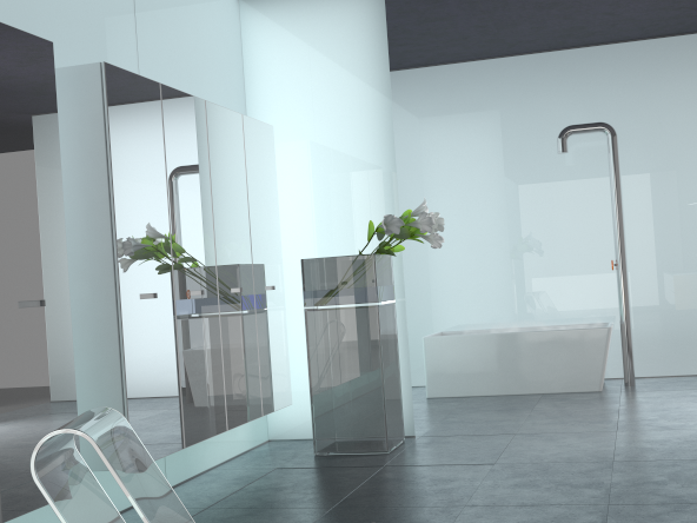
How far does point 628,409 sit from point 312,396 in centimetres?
309

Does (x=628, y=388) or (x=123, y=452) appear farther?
(x=628, y=388)

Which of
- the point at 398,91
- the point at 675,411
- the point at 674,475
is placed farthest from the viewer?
the point at 398,91

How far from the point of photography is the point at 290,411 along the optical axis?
8.76 metres

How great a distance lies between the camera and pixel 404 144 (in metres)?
12.4

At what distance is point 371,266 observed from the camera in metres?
7.76

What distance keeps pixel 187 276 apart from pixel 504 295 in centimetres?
628

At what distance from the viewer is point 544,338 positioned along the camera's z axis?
10.8 metres

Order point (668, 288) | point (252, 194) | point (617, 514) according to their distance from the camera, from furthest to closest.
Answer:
1. point (668, 288)
2. point (252, 194)
3. point (617, 514)

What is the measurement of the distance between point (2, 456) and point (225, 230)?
9.63 ft

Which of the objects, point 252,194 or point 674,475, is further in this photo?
point 252,194

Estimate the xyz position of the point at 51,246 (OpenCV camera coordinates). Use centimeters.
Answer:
(-143, -7, 500)

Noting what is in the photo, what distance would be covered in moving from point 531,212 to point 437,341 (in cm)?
204

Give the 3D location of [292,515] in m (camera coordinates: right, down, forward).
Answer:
(-0.32, 1.44, 5.89)

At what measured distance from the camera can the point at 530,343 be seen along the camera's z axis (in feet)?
35.6

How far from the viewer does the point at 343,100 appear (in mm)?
8641

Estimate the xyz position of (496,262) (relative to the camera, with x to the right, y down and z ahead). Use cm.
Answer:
(172, 1, 1214)

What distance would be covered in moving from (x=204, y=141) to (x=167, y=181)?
68 cm

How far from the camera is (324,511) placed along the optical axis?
5924 millimetres

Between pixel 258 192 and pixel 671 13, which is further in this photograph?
pixel 671 13

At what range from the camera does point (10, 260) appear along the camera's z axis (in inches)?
183

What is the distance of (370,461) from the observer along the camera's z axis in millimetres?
7483

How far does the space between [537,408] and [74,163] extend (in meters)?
5.54
